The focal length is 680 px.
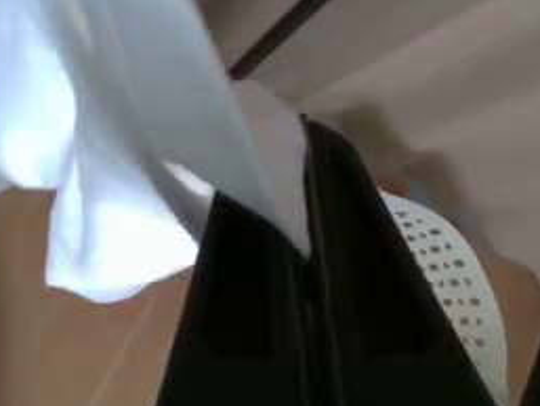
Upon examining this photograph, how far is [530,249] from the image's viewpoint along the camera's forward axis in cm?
151.8

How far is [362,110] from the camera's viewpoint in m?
1.37

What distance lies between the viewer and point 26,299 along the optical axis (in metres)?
1.19

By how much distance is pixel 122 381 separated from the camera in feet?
4.06

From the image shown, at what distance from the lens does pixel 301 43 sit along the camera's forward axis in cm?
127.4

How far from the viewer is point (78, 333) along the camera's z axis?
121.8 centimetres

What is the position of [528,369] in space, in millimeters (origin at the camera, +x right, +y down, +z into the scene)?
(582, 375, 1588)

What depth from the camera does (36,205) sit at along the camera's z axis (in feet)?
4.02

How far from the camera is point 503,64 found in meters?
1.01

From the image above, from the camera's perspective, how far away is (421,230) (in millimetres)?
1205

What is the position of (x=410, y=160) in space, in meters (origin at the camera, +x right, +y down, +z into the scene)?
(0.287, -0.085, 1.416)

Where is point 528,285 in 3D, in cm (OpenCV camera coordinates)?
(59.8, 19.0, 162.5)
